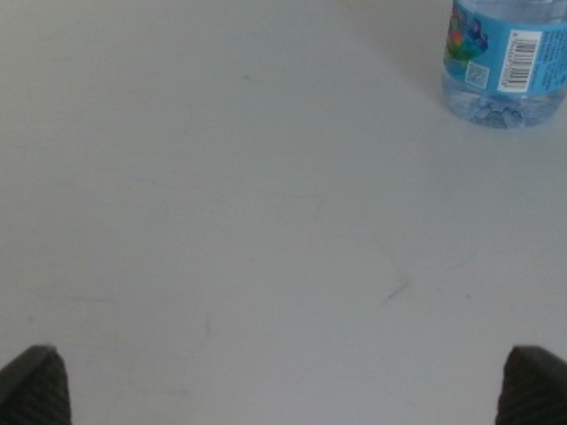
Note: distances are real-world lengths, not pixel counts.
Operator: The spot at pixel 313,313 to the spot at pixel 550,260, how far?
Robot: 10.5 cm
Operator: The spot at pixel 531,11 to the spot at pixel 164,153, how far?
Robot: 18.6 cm
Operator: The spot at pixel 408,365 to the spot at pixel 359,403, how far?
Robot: 2.5 cm
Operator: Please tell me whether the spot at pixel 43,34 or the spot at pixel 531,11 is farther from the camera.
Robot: The spot at pixel 43,34
